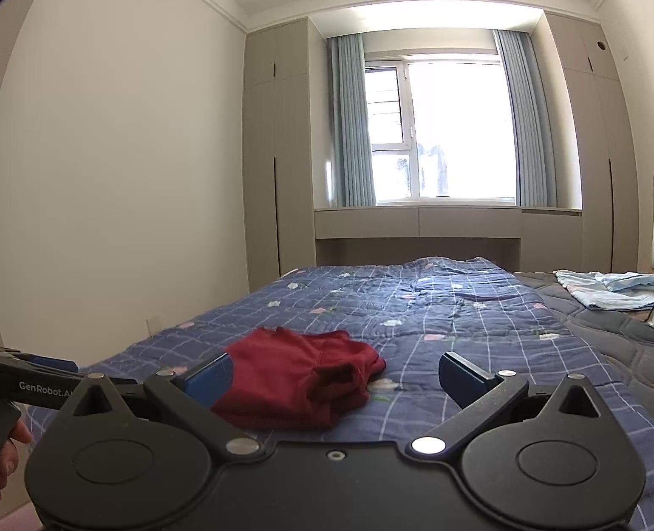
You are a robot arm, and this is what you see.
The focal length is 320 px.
Depth-wise, the spot at pixel (427, 274) exceeds the spot at pixel (520, 505) by 1.2 m.
The spot at pixel (426, 43) sits 2.3 m from the camera.
The spot at pixel (194, 235) lies at roughly 1.8 m from the camera.
Of the spot at pixel (126, 286) and the spot at pixel (242, 135), the more remote from the camera is the spot at pixel (242, 135).
